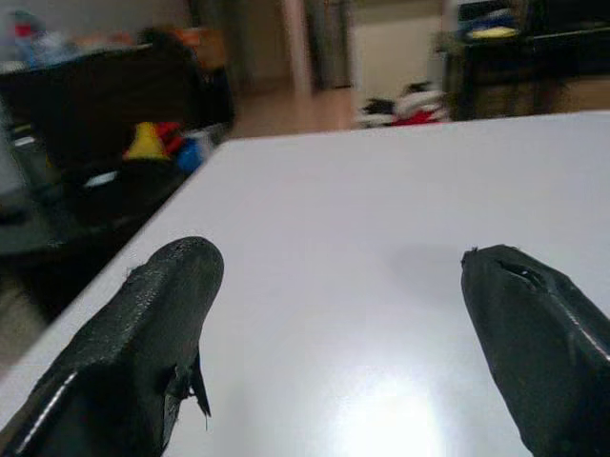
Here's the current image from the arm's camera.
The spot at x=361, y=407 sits 24.1 centimeters from the camera.
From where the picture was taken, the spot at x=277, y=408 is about 24.5 centimeters away.
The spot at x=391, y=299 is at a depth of 32.9 centimeters.
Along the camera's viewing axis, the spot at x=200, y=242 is 9.5 centimeters out.
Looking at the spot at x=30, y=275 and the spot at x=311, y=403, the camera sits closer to the spot at x=311, y=403.
